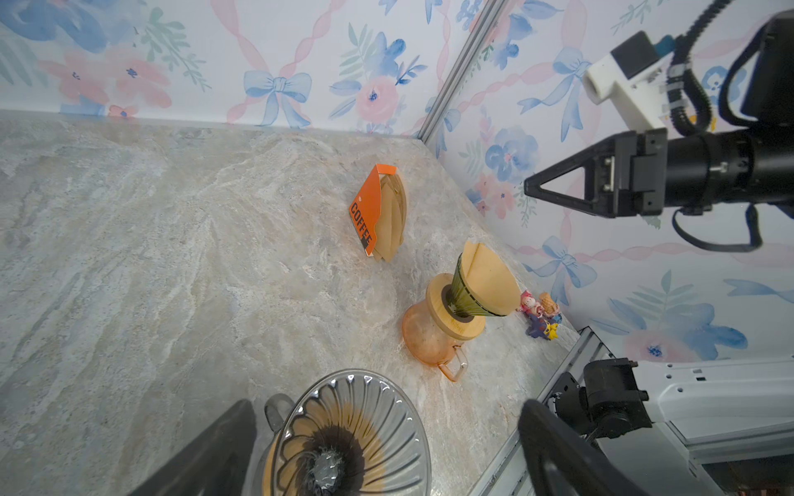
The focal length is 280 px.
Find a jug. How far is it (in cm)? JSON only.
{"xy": [445, 321], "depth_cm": 38.4}
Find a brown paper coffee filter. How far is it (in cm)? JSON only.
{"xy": [489, 281], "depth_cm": 40.6}
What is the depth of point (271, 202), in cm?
50.2
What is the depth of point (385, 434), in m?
0.23
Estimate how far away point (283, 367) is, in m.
0.36
